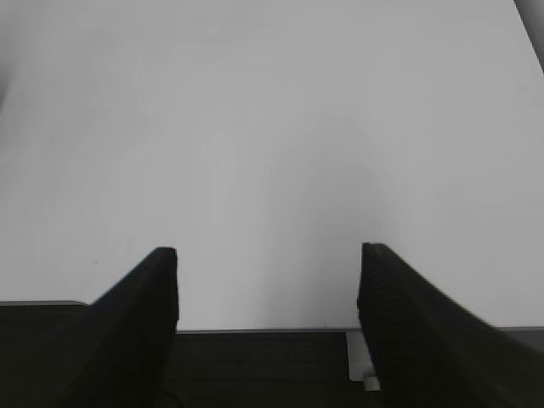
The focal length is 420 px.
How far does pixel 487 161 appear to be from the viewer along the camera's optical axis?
35.0 centimetres

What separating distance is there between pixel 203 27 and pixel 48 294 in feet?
0.919

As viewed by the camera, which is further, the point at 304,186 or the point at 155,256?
the point at 304,186

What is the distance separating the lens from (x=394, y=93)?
382 millimetres

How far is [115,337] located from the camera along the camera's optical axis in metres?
0.076

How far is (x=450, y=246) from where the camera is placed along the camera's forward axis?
1.036ft

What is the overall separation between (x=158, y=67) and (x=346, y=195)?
21.4cm

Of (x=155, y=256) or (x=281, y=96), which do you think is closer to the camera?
(x=155, y=256)

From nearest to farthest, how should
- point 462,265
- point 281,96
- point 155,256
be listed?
point 155,256, point 462,265, point 281,96

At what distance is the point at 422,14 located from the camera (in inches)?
16.83

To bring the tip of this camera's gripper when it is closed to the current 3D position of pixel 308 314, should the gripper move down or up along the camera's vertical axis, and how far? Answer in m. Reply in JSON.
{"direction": "down", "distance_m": 0.062}

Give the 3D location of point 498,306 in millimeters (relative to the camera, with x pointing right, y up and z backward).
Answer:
(158, -83, -296)

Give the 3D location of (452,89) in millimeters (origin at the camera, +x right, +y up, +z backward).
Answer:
(163, 90, -384)

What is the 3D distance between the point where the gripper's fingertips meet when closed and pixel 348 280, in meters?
0.195

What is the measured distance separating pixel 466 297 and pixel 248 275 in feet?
0.511

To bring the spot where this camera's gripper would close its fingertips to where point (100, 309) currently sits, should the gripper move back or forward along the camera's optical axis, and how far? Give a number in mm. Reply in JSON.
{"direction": "back", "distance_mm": 37}

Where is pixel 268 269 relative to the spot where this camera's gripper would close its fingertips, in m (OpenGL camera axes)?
(-0.003, -0.034, -0.185)

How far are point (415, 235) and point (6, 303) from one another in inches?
11.85

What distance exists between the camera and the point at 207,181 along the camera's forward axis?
1.117 ft

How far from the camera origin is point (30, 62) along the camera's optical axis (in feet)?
1.303

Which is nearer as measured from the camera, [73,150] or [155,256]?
[155,256]

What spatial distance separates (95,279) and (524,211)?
329 millimetres

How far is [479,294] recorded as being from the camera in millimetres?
300

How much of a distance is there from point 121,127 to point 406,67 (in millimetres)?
267

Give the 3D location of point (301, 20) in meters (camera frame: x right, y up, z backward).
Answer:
(0.028, 0.169, -0.423)

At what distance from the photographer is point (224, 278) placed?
30.4cm

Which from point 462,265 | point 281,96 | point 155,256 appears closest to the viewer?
point 155,256
